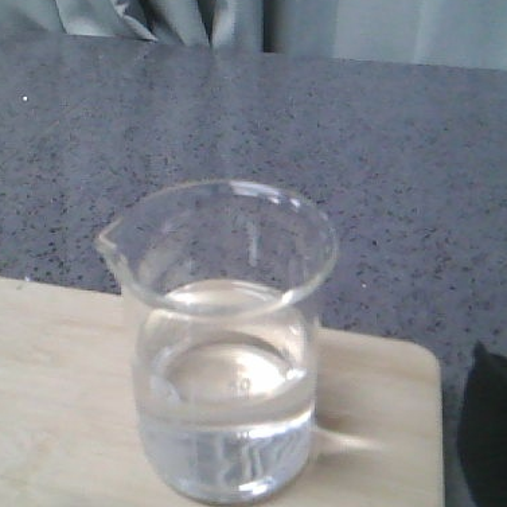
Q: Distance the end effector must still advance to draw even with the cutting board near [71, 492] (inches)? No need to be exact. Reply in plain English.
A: Along the tool axis, the cutting board sits beyond the tool tip by 1 in.
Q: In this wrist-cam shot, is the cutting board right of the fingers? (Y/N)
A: N
